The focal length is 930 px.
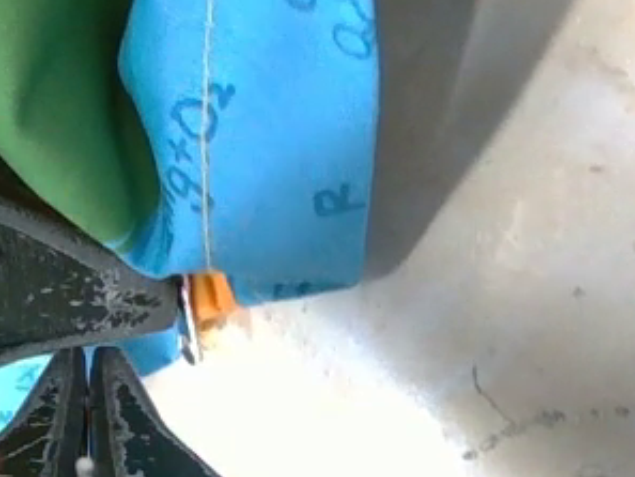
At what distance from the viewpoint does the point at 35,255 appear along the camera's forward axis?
0.138m

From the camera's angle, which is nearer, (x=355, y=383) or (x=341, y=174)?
(x=341, y=174)

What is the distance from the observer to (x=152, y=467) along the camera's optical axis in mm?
93

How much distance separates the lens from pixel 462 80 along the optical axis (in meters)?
0.123

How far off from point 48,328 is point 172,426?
4.3cm

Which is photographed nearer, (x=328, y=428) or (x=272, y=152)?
(x=272, y=152)

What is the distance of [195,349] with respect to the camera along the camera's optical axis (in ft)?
0.559

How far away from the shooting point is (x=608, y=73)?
0.110m

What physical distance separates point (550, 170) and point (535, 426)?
0.032 meters

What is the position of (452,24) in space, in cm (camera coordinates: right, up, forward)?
(1.6, 2.7, 12.3)

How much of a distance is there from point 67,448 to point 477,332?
0.057m

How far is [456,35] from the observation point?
0.403 feet

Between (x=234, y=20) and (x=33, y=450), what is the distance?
0.168 ft

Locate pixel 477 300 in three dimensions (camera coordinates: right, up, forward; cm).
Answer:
(2.0, -0.8, 12.7)

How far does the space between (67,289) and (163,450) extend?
0.173 ft

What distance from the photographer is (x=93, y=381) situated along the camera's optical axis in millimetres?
124

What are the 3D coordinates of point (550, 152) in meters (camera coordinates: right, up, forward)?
(0.026, 0.010, 0.116)

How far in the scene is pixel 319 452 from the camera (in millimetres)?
152

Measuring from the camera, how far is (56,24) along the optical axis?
10.9cm
